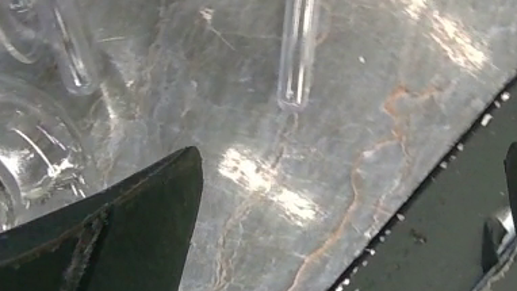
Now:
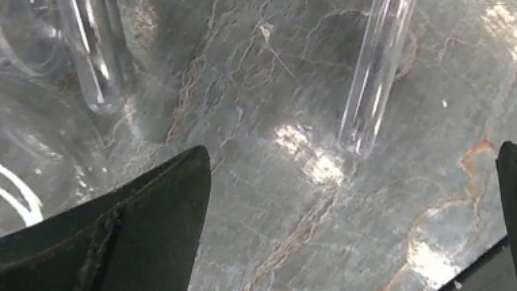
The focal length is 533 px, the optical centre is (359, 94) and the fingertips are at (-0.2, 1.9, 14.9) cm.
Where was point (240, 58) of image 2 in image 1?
[189, 40]
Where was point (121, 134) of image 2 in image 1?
[97, 115]
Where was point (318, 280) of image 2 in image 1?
[281, 227]
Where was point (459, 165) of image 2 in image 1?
[383, 110]
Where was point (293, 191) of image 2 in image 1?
[248, 148]
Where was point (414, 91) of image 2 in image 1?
[334, 51]
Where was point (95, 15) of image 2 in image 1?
[67, 15]
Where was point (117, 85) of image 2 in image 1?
[90, 74]
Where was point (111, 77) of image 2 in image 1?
[85, 68]
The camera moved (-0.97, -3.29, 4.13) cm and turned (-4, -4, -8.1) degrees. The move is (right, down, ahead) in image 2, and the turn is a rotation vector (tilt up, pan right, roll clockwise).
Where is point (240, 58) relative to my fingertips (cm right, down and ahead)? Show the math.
Match in image 1: (189, 40)
Lens distortion: small
With the camera's turn undone = (189, 40) rotated by (4, 4, 8.1) degrees = (239, -17)
Parallax in y = -17 - 58 = -75 px
Pixels from centre = -17 - 94 = -111 px
Depth = (focal length * move down - pixels from centre * move ahead) / parallax = (533 * (-3.29) - (-111) * 4.13) / (-75) = (-1753.57 - (-458.43)) / (-75) = -1295.14 / (-75) = 17.3 cm
Right of the camera = (x - centre x) * depth / focal length = (240 - 359) * 17.3 / 533 = -3.9 cm
Down from the camera = (y - centre y) * depth / focal length = (58 - 94) * 17.3 / 533 = -1.2 cm
From the fingertips = (right, down, depth) - fingertips = (-3.9, -1.2, 17.3) - (-0.2, 1.9, 14.9) = (-3.7, -3.1, 2.4) cm
Between the fingers? no
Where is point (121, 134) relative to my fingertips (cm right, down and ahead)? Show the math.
Match in image 1: (97, 115)
Lens distortion: small
With the camera's turn undone = (97, 115) rotated by (4, 4, 8.1) degrees = (143, 44)
Parallax in y = 44 - 134 = -90 px
Pixels from centre = 44 - 94 = -50 px
Depth = (focal length * move down - pixels from centre * move ahead) / parallax = (533 * (-3.29) - (-50) * 4.13) / (-90) = (-1753.57 - (-206.5)) / (-90) = -1547.07 / (-90) = 17.2 cm
Right of the camera = (x - centre x) * depth / focal length = (121 - 359) * 17.2 / 533 = -7.7 cm
Down from the camera = (y - centre y) * depth / focal length = (134 - 94) * 17.2 / 533 = 1.3 cm
From the fingertips = (right, down, depth) - fingertips = (-7.7, 1.3, 17.2) - (-0.2, 1.9, 14.9) = (-7.5, -0.6, 2.3) cm
Between the fingers? no
